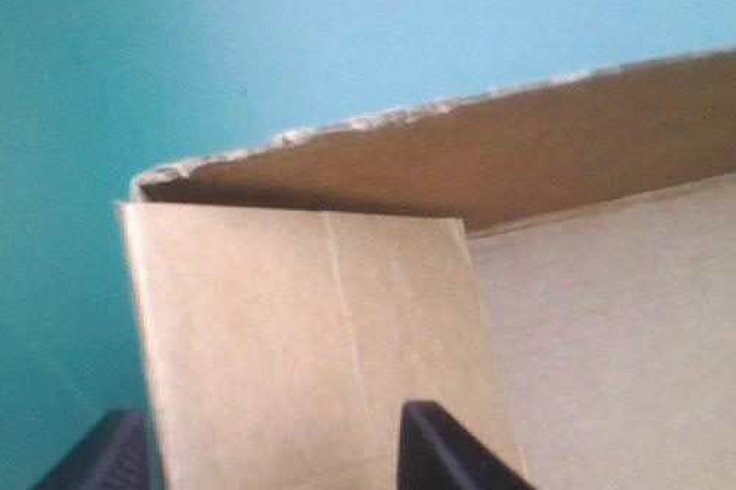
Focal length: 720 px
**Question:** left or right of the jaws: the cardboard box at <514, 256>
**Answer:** right

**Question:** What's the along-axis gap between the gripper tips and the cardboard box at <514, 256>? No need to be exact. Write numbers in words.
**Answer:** one hundred two millimetres

